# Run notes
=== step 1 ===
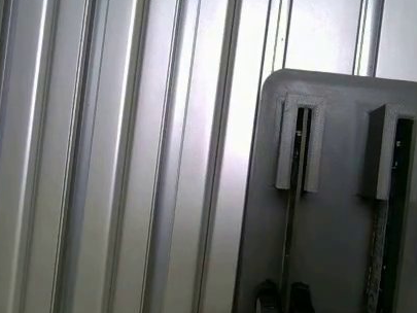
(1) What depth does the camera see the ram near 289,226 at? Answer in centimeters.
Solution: 16.2
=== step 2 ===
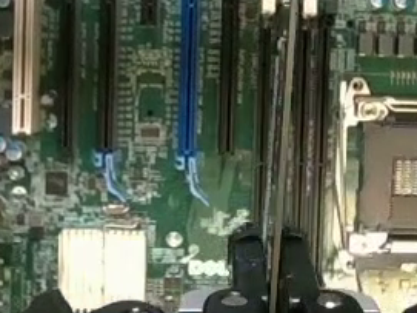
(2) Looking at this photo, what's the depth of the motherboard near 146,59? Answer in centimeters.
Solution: 31.3
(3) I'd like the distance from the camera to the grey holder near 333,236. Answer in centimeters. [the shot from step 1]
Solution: 16.1
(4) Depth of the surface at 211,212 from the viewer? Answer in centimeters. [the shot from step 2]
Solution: 32.5
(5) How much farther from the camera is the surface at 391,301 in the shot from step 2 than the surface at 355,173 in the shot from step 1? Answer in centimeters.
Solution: 17.0
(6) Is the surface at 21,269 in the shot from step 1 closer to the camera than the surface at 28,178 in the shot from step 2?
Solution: Yes
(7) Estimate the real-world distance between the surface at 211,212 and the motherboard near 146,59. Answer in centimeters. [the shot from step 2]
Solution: 8.7
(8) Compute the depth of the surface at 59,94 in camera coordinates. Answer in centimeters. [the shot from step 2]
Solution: 30.9
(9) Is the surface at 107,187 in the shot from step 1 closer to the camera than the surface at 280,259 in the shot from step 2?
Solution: No
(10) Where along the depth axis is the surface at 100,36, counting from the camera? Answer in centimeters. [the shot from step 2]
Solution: 30.5
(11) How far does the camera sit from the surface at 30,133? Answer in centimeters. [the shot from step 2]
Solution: 30.4
